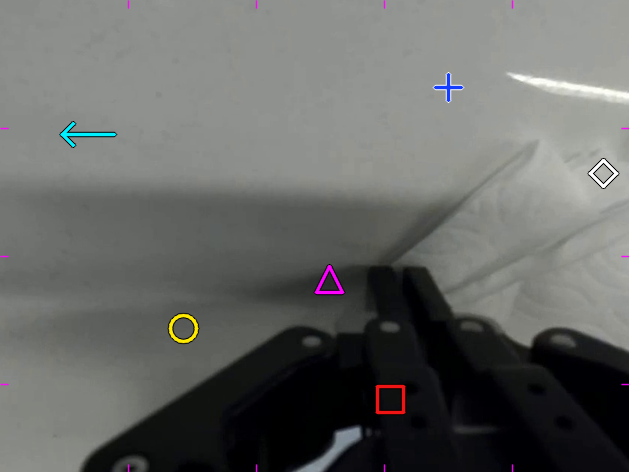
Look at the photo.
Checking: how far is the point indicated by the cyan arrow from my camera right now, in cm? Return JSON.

{"value_cm": 13.1}

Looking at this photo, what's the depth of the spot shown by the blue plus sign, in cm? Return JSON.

{"value_cm": 14.8}

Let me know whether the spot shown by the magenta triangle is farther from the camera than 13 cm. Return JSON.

{"value": true}

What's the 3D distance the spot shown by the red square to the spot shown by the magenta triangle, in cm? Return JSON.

{"value_cm": 7.6}

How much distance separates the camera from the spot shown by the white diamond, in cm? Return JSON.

{"value_cm": 16.8}

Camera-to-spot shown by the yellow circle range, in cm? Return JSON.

{"value_cm": 16.5}

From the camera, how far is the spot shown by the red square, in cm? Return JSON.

{"value_cm": 9.4}

